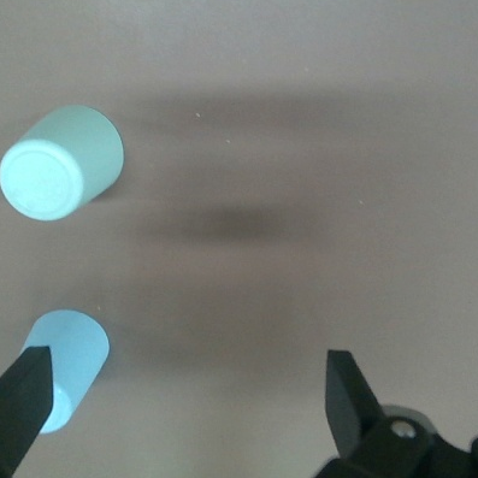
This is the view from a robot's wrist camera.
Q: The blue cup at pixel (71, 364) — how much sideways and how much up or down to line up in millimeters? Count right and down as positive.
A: (-111, 105)
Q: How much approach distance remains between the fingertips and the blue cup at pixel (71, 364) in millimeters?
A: 203
